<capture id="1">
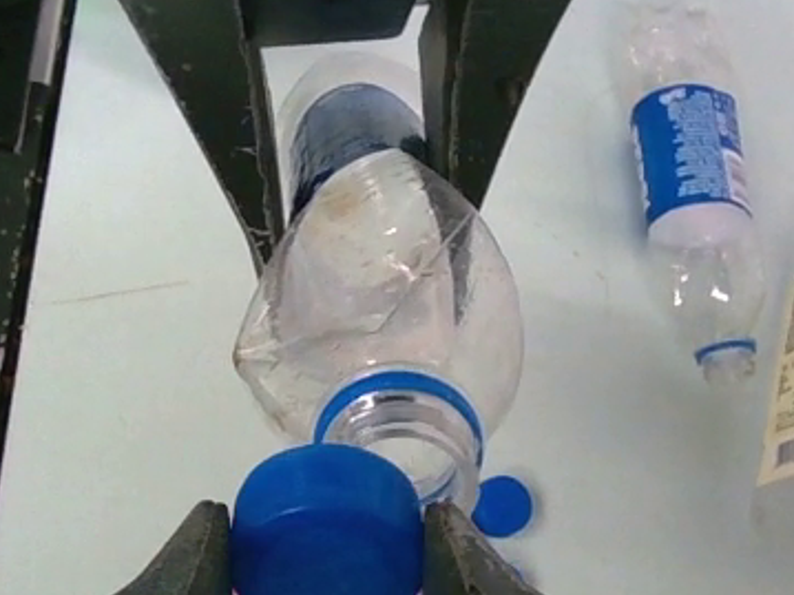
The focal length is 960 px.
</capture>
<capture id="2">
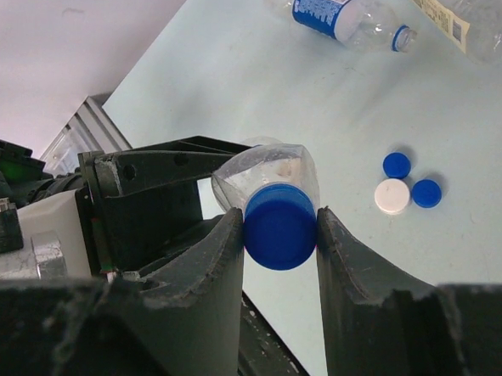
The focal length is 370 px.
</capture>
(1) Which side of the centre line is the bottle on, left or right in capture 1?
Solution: right
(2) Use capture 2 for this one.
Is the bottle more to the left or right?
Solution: right
